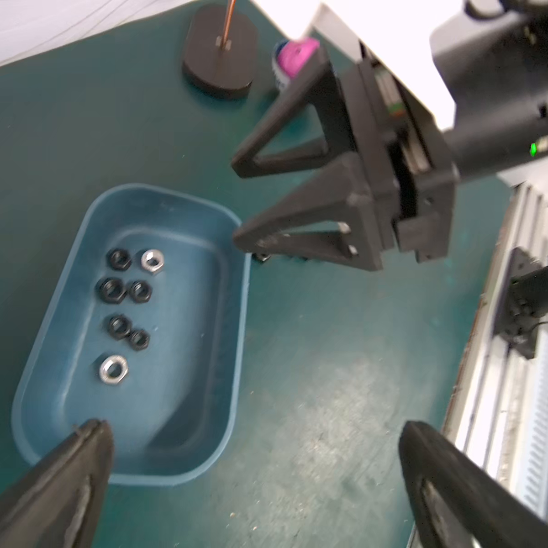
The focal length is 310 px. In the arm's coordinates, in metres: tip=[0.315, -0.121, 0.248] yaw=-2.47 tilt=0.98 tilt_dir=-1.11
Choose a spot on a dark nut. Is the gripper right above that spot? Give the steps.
Dark nut: pixel (119, 326)
Going straight down, the gripper lands at: (186, 437)
Error right in the picture ≈ -0.076 m
Error up in the picture ≈ 0.095 m
Picture right, in the arm's axes = (cos(yaw), sin(yaw)) = (cos(-2.47), sin(-2.47)) = (-0.783, -0.622)
Picture up, in the arm's axes = (-sin(yaw), cos(yaw)) = (0.622, -0.783)
Move = error right × picture right + error up × picture up = -0.076 × (-0.783, -0.622) + 0.095 × (0.622, -0.783) = (0.119, -0.027) m
New position = tip + move = (0.315, -0.121) + (0.119, -0.027) = (0.434, -0.148) m
Distance to move = √(0.119² + (-0.027)²) = 0.122 m
Lined up (within 0.02 m)? 0.122 ≥ 0.02, so no
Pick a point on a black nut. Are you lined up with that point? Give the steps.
Black nut: pixel (110, 288)
Going straight down, the gripper lands at: (186, 437)
Error right in the picture ≈ -0.092 m
Error up in the picture ≈ 0.132 m
Picture right, in the arm's axes = (cos(yaw), sin(yaw)) = (cos(-2.47), sin(-2.47)) = (-0.783, -0.622)
Picture up, in the arm's axes = (-sin(yaw), cos(yaw)) = (0.622, -0.783)
Move = error right × picture right + error up × picture up = -0.092 × (-0.783, -0.622) + 0.132 × (0.622, -0.783) = (0.154, -0.046) m
New position = tip + move = (0.315, -0.121) + (0.154, -0.046) = (0.469, -0.167) m
Distance to move = √(0.154² + (-0.046)²) = 0.161 m
Lined up (within 0.02 m)? 0.161 ≥ 0.02, so no
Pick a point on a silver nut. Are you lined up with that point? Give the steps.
Silver nut: pixel (153, 257)
Going straight down, the gripper lands at: (186, 437)
Error right in the picture ≈ -0.055 m
Error up in the picture ≈ 0.172 m
Picture right, in the arm's axes = (cos(yaw), sin(yaw)) = (cos(-2.47), sin(-2.47)) = (-0.783, -0.622)
Picture up, in the arm's axes = (-sin(yaw), cos(yaw)) = (0.622, -0.783)
Move = error right × picture right + error up × picture up = -0.055 × (-0.783, -0.622) + 0.172 × (0.622, -0.783) = (0.150, -0.100) m
New position = tip + move = (0.315, -0.121) + (0.150, -0.100) = (0.465, -0.221) m
Distance to move = √(0.150² + (-0.100)²) = 0.180 m
Lined up (within 0.02 m)? 0.180 ≥ 0.02, so no
